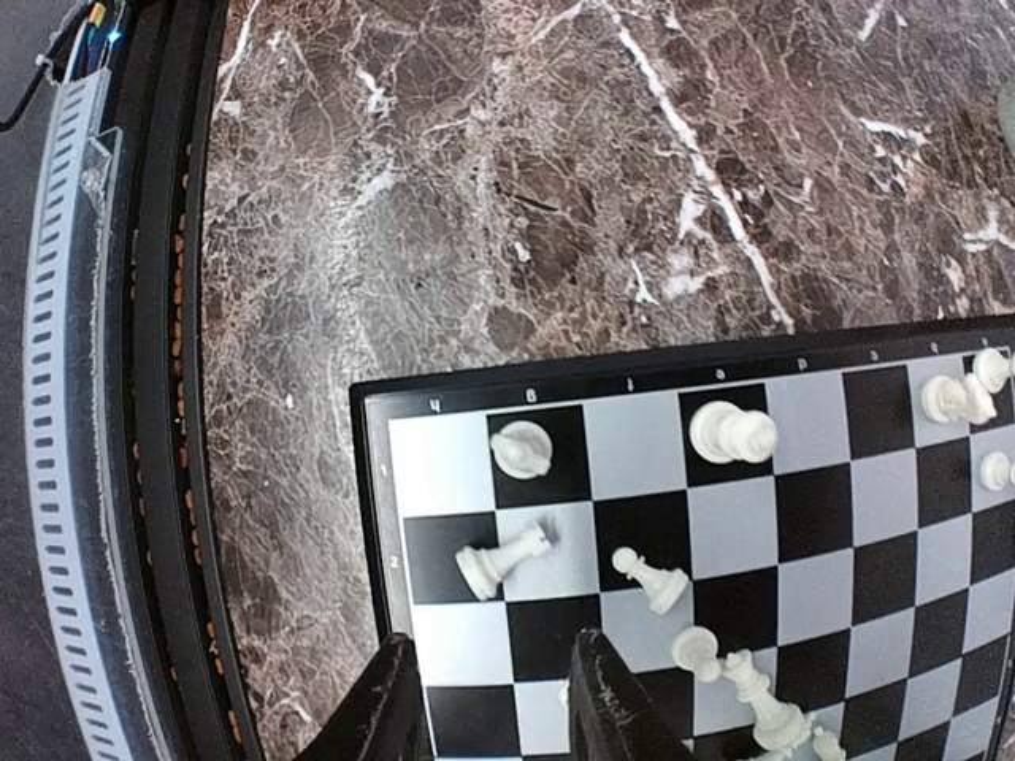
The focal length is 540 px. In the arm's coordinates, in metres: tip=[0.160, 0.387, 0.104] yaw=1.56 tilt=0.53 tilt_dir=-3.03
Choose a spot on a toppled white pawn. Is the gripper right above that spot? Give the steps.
Toppled white pawn: at (484, 569)
Spot straight below the gripper: (512, 568)
Offset right in the picture ≈ -0.008 m
Offset up in the picture ≈ 0.001 m
Picture right, in the arm's axes = (cos(yaw), sin(yaw)) = (cos(1.56), sin(1.56)) = (0.011, 1.000)
Picture up, in the arm's axes = (-sin(yaw), cos(yaw)) = (-1.000, 0.011)
Move = offset right × picture right + offset up × picture up = -0.008 × (0.011, 1.000) + 0.001 × (-1.000, 0.011) = (-0.001, -0.008) m
Goal = tip + move = (0.160, 0.387) + (-0.001, -0.008) = (0.159, 0.379) m
Length of the move = √((-0.001)² + (-0.008)²) = 0.008 m
Lined up (within 0.02 m)? 0.008 < 0.02, so yes
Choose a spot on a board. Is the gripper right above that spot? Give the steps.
Board: at (850, 558)
Spot straight below the gripper: (512, 568)
Offset right in the picture ≈ 0.122 m
Offset up in the picture ≈ -0.007 m
Picture right, in the arm's axes = (cos(yaw), sin(yaw)) = (cos(1.56), sin(1.56)) = (0.011, 1.000)
Picture up, in the arm's axes = (-sin(yaw), cos(yaw)) = (-1.000, 0.011)
Move = offset right × picture right + offset up × picture up = 0.122 × (0.011, 1.000) + (-0.007) × (-1.000, 0.011) = (0.008, 0.122) m
Goal = tip + move = (0.160, 0.387) + (0.008, 0.122) = (0.168, 0.509) m
Length of the move = √(0.008² + 0.122²) = 0.122 m
Lined up (within 0.02 m)? 0.122 ≥ 0.02, so no
